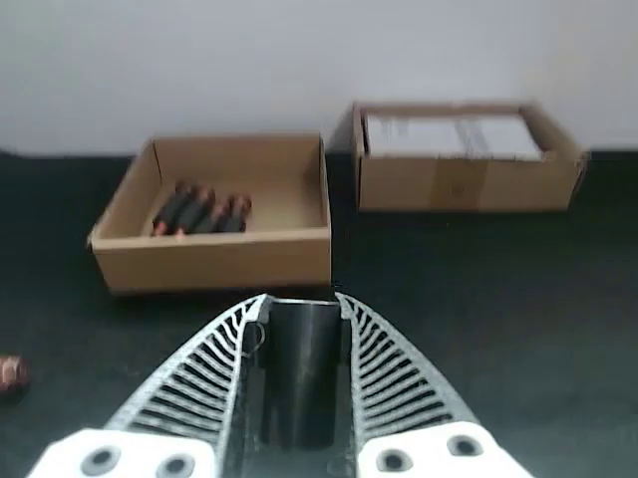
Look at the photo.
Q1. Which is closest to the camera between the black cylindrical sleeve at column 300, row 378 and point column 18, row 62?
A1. The black cylindrical sleeve at column 300, row 378.

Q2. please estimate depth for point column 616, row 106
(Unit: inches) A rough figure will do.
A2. 18 inches.

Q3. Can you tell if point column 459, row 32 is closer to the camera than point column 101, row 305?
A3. No.

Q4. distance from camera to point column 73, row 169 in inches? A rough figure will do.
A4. 18 inches.

